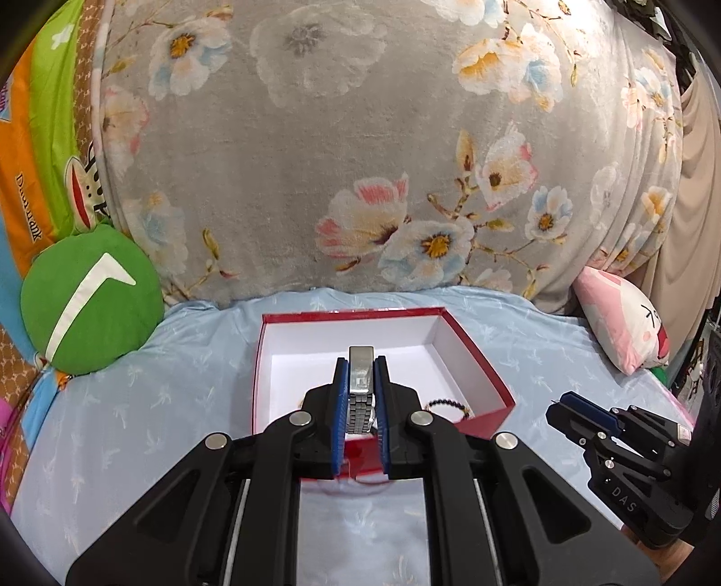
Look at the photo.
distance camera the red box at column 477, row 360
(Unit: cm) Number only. 39.8
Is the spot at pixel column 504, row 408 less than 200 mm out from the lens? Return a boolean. false
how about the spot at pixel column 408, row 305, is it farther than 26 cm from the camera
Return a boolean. true
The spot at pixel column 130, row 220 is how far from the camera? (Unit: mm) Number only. 432
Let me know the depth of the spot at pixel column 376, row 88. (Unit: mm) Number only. 362
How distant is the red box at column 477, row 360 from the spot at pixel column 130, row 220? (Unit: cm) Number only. 73.4
